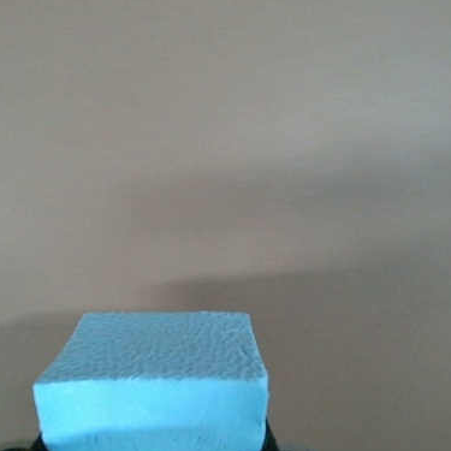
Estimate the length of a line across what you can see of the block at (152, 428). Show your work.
Real size ≈ 5.4 cm
Edges: (40, 428), (265, 428)
Apparent size = 265 − 40 = 225 px
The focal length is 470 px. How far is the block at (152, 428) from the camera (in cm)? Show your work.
Depth = focal length × real size ÷ apparent size = 470 × 5.4 ÷ 225 = 11.3 cm
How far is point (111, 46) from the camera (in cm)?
23.1
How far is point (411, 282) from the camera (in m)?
0.26
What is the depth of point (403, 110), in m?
0.26
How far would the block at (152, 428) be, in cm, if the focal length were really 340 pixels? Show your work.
Depth = focal length × real size ÷ apparent size = 340 × 5.4 ÷ 225 = 8.2 cm
